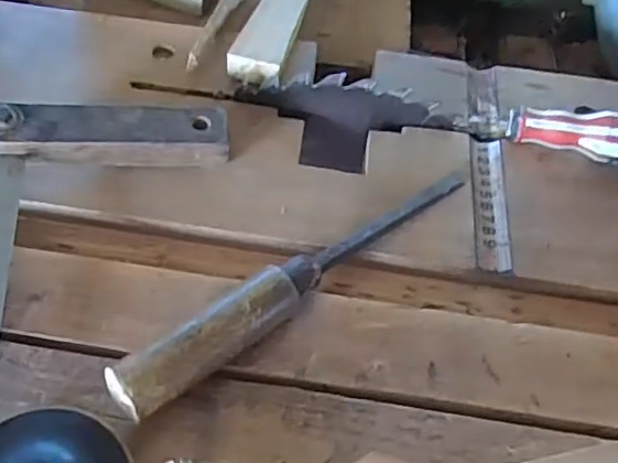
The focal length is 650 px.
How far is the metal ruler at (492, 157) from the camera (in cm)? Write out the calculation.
Endpoints: (481, 70), (494, 273)
Actual size ≈ 14.1 cm
Size in pixels = √((494 - 481)² + (273 - 70)²) = 203 px
Depth = focal length × actual size / size in pixels = 650 × 14.1 / 203 = 45.1 cm
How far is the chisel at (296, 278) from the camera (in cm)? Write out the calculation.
Endpoints: (112, 400), (465, 181)
Actual size ≈ 23.7 cm
Size in pixels = √((465 - 112)² + (400 - 181)²) = 415 px
Depth = focal length × actual size / size in pixels = 650 × 23.7 / 415 = 37.1 cm
